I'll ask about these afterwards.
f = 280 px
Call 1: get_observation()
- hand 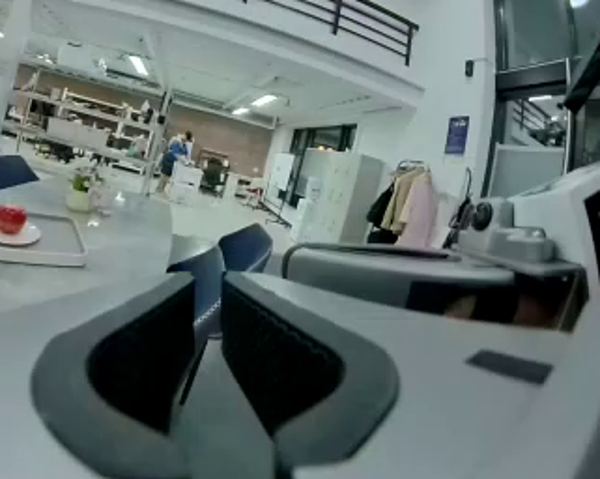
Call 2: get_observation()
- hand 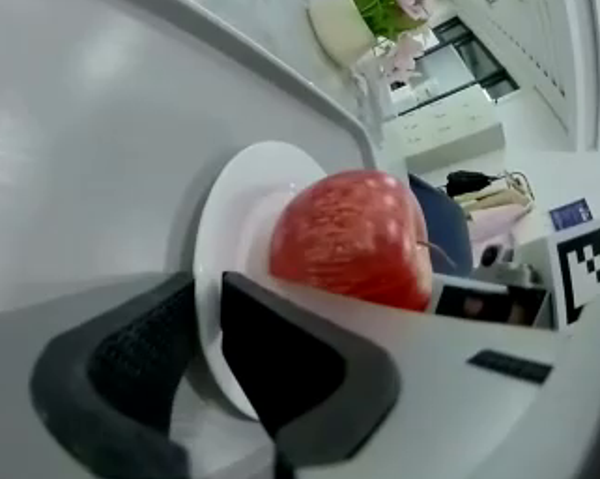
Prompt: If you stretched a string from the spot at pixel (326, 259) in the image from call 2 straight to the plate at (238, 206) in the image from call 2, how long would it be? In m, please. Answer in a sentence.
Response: Between the spot at pixel (326, 259) in the image from call 2 and the plate at (238, 206) in the image from call 2, the distance is 0.05m.

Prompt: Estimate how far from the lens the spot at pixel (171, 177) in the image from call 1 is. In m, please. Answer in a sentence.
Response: From the lens, the spot at pixel (171, 177) in the image from call 1 is about 5.46m away.

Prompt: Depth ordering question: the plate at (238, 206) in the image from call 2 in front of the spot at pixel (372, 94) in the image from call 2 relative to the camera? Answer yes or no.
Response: yes

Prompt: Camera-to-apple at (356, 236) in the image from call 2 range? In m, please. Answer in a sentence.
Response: From the lens, the apple at (356, 236) in the image from call 2 is about 0.13m away.

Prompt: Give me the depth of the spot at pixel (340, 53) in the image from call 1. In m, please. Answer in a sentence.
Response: The spot at pixel (340, 53) in the image from call 1 has a depth from the camera of 3.08m.

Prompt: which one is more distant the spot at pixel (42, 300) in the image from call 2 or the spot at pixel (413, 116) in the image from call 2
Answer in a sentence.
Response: Ranking the spot at pixel (42, 300) in the image from call 2 and the spot at pixel (413, 116) in the image from call 2 by depth, the farther comes out as the spot at pixel (413, 116) in the image from call 2.

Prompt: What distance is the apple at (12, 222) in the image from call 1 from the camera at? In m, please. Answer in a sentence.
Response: From where the picture was taken, the apple at (12, 222) in the image from call 1 is about 0.45m away.

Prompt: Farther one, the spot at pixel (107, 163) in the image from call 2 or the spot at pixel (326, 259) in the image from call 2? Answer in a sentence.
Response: Looking at the spot at pixel (107, 163) in the image from call 2 and the spot at pixel (326, 259) in the image from call 2, the one further back is the spot at pixel (326, 259) in the image from call 2.

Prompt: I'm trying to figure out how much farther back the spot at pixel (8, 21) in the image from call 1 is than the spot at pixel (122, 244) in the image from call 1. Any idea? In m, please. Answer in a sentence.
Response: Compared with the spot at pixel (122, 244) in the image from call 1, the spot at pixel (8, 21) in the image from call 1 is farther from the lens by 0.57m.

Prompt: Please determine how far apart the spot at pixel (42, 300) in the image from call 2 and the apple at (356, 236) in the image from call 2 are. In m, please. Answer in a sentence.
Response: The estimated distance from the apple at (356, 236) in the image from call 2 to the spot at pixel (42, 300) in the image from call 2 is 0.12m.

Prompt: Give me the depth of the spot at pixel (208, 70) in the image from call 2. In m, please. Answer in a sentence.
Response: The spot at pixel (208, 70) in the image from call 2 lies at roughly 0.14m from the camera.

